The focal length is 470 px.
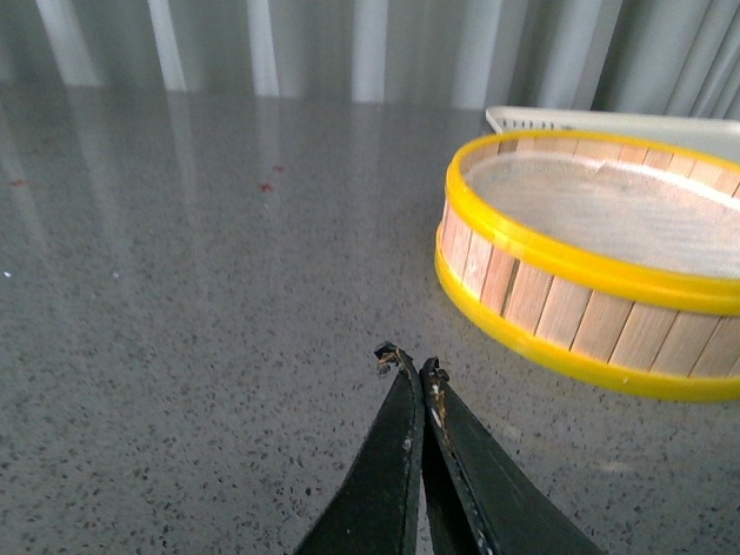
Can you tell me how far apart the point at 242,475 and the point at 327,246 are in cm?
18.3

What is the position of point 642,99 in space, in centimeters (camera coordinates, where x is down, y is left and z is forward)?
(-27.3, -41.7, 71.7)

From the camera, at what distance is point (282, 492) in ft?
0.570

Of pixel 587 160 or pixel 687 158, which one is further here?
pixel 587 160

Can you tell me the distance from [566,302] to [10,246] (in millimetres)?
345

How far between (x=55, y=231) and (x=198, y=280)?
12.9 centimetres

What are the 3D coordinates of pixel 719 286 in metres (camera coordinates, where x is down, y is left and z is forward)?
(0.004, -0.144, 0.192)

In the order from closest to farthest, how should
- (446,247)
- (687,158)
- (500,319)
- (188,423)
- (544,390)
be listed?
(188,423) → (544,390) → (500,319) → (446,247) → (687,158)

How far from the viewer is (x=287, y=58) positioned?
0.670 meters

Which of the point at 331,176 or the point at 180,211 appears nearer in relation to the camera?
the point at 180,211

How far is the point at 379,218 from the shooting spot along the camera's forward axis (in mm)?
373

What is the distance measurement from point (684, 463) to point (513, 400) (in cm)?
7.2

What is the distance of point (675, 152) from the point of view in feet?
1.159

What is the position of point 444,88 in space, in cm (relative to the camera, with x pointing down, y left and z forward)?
(-28.8, -11.3, 71.9)

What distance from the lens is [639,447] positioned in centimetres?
20.0

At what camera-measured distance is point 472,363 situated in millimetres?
238

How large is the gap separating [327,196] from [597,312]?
0.824 ft

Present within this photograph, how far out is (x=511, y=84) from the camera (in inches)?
28.12

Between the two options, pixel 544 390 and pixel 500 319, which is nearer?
pixel 544 390

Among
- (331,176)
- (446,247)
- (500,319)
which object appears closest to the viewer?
(500,319)

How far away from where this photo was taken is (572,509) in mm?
174

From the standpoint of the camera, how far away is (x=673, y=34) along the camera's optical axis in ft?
2.161

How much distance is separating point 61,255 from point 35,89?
0.530 metres
